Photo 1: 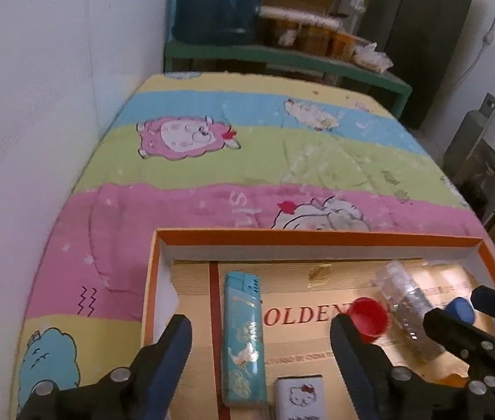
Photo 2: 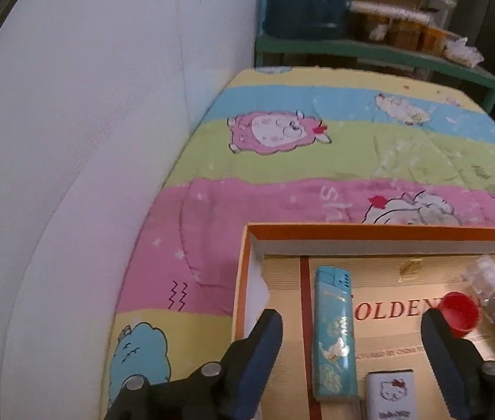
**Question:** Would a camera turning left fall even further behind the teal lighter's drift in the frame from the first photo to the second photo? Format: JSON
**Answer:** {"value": "yes"}

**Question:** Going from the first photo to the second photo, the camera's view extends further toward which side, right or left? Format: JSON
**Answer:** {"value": "left"}

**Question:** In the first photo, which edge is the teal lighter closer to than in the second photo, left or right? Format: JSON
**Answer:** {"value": "left"}

